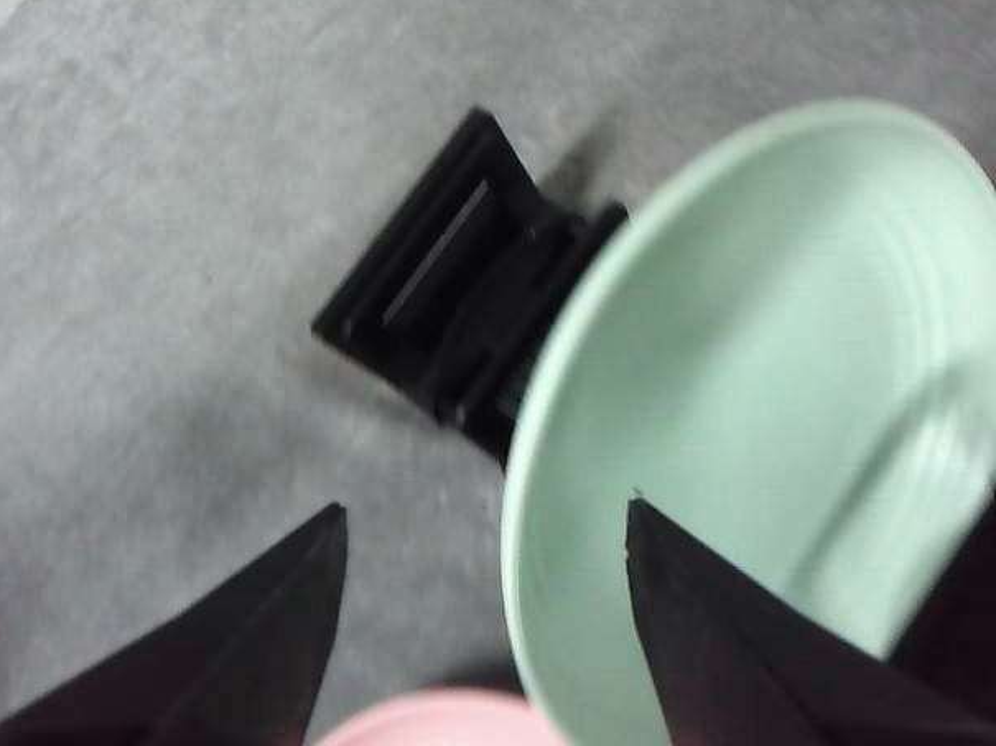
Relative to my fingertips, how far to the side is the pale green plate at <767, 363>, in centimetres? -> 9.0 cm to the right, roughly.
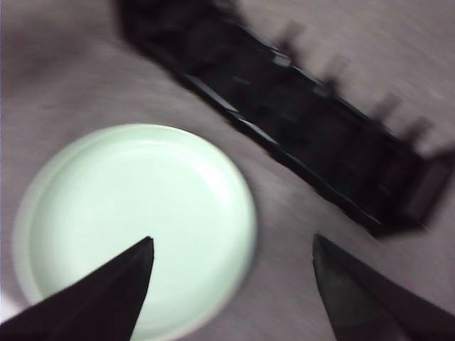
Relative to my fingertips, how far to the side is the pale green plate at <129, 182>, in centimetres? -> 10.8 cm to the left, roughly.
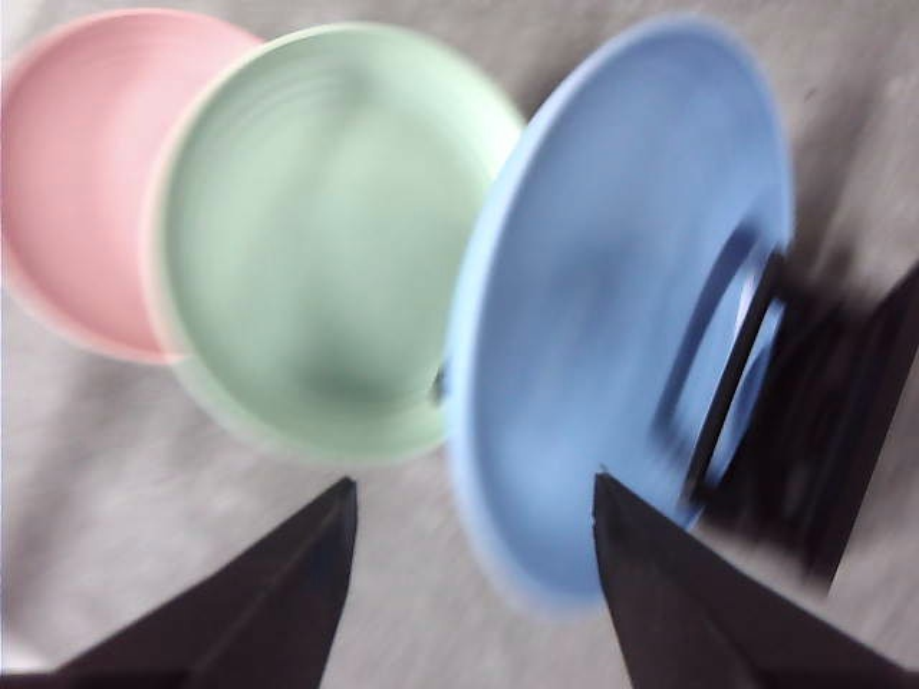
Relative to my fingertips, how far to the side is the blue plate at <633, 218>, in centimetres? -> 5.5 cm to the right, roughly.
